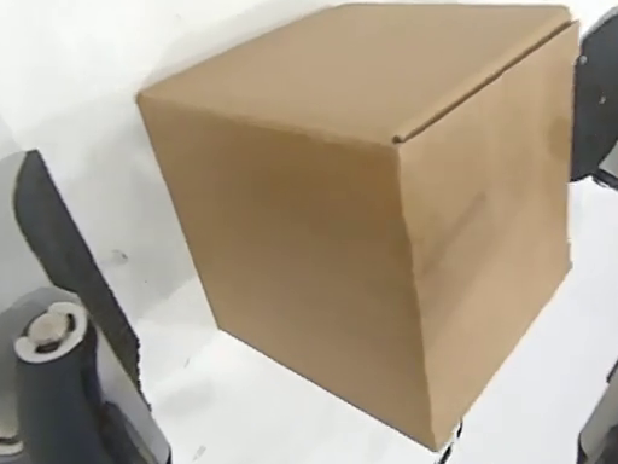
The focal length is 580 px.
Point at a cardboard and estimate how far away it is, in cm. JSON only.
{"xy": [367, 173], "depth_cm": 10.5}
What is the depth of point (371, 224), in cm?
11.0
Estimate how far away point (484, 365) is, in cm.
14.5
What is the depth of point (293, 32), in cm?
16.9
